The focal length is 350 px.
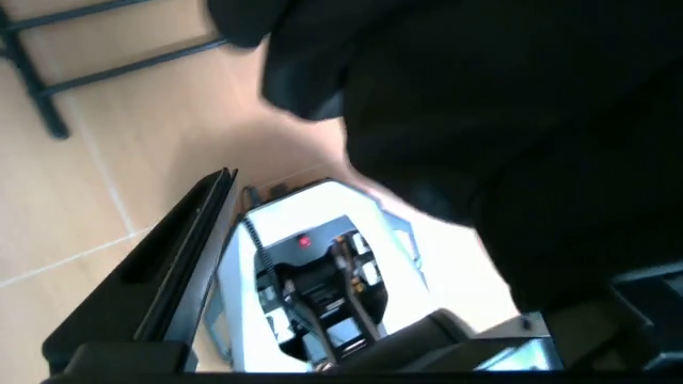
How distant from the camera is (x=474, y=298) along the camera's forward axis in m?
1.359

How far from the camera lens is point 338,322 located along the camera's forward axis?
2.907 feet

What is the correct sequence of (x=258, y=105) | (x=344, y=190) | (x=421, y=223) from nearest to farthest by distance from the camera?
(x=344, y=190), (x=258, y=105), (x=421, y=223)

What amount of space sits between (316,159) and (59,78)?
73.6 cm

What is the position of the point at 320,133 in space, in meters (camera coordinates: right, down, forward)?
(-0.053, -0.185, 1.143)

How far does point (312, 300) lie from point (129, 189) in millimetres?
607

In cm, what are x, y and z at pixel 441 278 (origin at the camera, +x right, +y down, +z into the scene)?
(39.2, 33.4, 131.1)

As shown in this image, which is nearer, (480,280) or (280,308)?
(280,308)

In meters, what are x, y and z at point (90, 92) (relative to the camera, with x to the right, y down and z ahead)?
(-0.675, -0.268, 0.953)

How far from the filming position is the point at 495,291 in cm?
138.3

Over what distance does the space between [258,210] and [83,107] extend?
0.586 m

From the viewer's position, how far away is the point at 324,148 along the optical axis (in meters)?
1.152

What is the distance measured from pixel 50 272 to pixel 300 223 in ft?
2.316

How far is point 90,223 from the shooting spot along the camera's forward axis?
3.187 feet

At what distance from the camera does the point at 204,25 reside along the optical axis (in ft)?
3.340

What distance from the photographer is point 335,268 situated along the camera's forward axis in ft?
3.186

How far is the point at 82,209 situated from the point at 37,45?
17.45 inches

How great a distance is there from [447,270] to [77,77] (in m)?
1.329

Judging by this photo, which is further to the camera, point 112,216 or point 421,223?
point 421,223

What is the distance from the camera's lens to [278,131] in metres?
1.104

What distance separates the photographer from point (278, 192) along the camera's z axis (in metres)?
1.103

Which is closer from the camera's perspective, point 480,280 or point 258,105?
point 258,105

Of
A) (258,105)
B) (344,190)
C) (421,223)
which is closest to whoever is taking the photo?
(344,190)
